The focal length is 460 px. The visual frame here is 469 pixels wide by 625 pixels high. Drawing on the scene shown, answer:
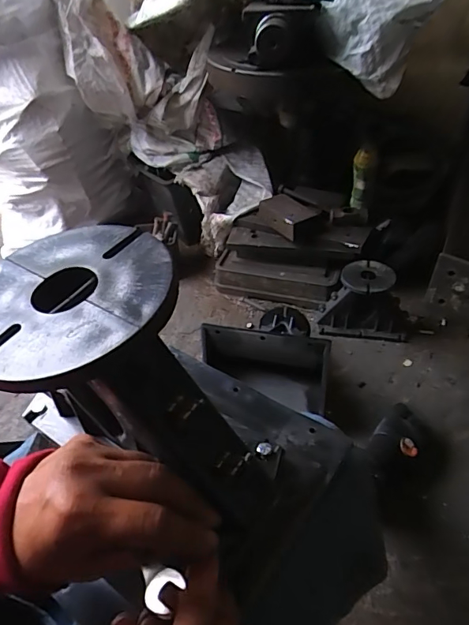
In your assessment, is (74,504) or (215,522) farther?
(215,522)

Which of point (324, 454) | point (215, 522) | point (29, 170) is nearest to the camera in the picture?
point (215, 522)

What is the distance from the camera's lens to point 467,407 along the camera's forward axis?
973 millimetres

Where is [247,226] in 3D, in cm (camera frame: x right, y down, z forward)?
(3.6, -23.5, 126.2)

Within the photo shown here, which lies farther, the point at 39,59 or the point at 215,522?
the point at 39,59

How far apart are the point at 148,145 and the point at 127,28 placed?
288mm

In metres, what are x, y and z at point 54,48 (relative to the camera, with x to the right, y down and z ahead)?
(-0.466, -0.686, 1.193)

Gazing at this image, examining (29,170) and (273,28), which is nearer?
(273,28)

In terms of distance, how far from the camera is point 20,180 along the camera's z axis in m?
1.288

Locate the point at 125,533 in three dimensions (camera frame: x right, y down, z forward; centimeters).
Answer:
(-5.5, 11.2, 23.3)

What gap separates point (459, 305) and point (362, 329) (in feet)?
0.822

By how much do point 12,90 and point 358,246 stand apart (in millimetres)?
958

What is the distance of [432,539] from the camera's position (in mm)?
759

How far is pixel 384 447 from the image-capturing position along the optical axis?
0.821m

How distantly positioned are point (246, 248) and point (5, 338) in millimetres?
1034

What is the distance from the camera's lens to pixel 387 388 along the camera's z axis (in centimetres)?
100.7

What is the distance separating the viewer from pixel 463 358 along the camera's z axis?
1.063 meters

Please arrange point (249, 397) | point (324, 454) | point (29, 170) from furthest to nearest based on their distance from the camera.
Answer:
point (29, 170), point (249, 397), point (324, 454)

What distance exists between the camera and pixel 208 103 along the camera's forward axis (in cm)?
124.3

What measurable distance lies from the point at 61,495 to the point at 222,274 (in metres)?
1.040

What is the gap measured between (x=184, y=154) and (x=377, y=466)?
97.6cm

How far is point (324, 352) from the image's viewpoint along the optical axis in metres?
0.833

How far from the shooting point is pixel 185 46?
124.0cm
